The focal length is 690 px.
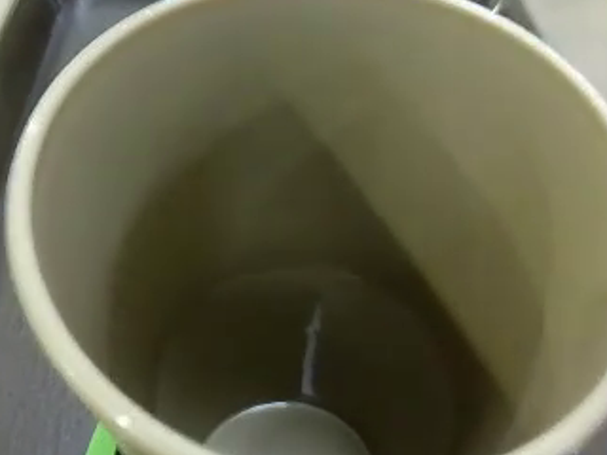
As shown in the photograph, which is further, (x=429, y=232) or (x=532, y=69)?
(x=429, y=232)

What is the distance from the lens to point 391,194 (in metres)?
0.144

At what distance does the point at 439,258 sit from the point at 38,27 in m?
0.283

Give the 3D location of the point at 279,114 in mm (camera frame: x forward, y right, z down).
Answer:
(133, -5, -22)

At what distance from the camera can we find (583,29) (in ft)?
1.388

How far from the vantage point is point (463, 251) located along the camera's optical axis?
13.8 centimetres

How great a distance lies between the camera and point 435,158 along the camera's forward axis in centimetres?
13.2

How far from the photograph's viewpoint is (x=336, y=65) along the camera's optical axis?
0.125 meters

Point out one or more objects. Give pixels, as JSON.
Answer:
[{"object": "tan cup", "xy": [331, 281]}]

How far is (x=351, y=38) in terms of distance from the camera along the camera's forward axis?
4.75 inches

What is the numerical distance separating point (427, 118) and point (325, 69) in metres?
0.021

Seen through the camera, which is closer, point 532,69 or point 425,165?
point 532,69

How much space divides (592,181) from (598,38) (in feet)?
1.225

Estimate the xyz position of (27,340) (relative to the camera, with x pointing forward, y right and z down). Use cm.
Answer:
(24.2, -10.3, 4.3)

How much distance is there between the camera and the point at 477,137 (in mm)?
122

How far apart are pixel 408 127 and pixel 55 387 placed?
168mm

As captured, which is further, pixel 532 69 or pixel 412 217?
pixel 412 217

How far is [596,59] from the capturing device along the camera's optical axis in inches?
15.90
